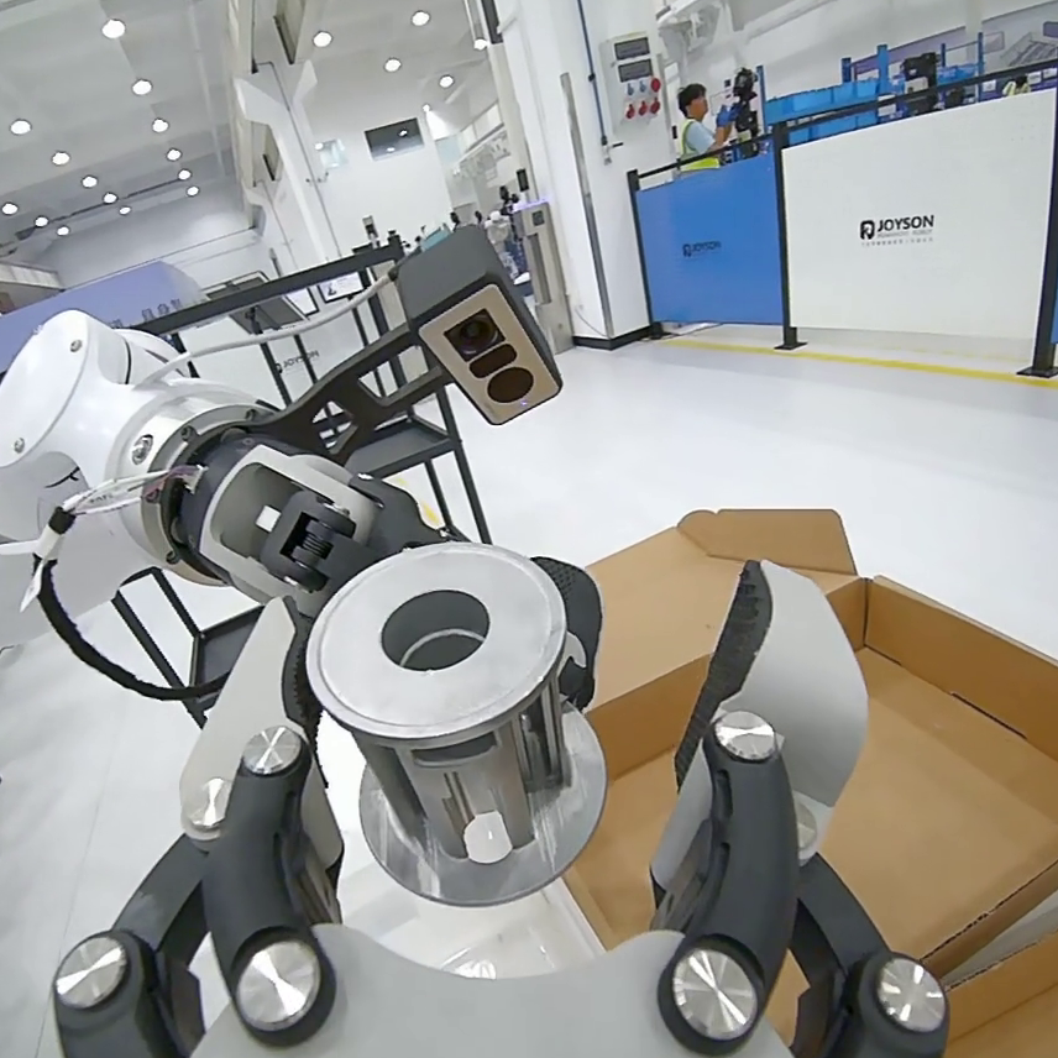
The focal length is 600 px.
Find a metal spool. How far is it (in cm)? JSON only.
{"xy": [441, 649], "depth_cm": 10.8}
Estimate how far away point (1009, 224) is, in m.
2.123
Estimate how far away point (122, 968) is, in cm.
7.1
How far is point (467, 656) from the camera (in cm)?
10.6
